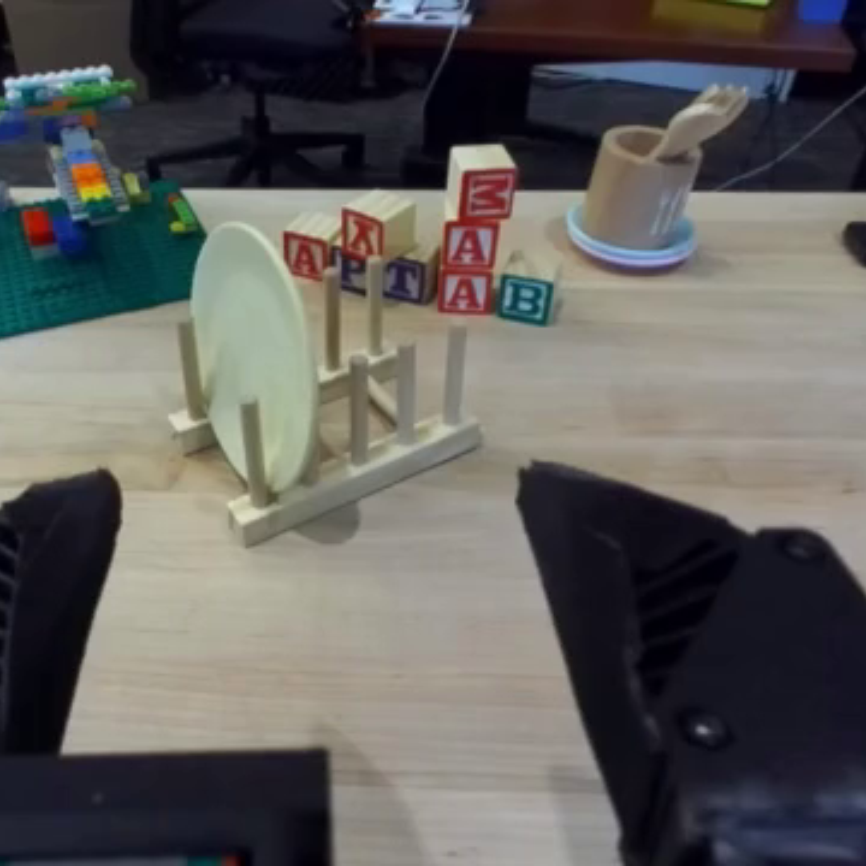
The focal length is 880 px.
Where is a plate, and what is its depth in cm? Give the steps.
Pixel: (246, 304)
Endpoints: (234, 225), (278, 491)
Size in pixels = √((278 - 234)² + (491 - 225)²) = 270 px
Physical size ≈ 11.1 cm
Depth = focal length · physical size / size in pixels = 880 · 11.1 / 270 = 36.2 cm
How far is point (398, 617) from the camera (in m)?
0.348
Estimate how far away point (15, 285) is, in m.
0.541
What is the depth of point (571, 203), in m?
0.619
